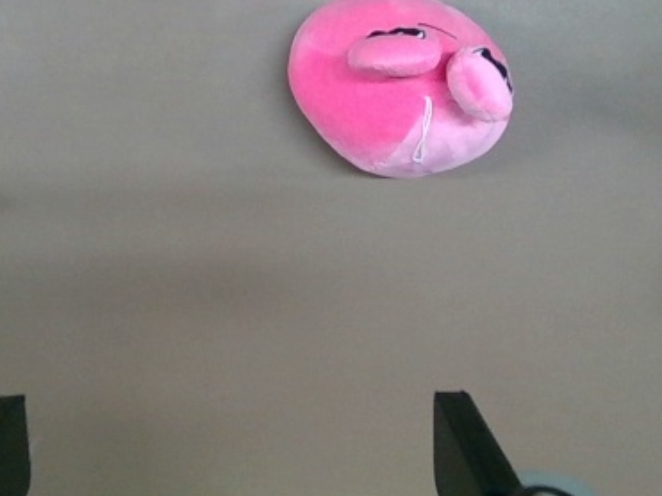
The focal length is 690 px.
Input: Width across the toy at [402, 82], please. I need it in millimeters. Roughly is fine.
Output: 180
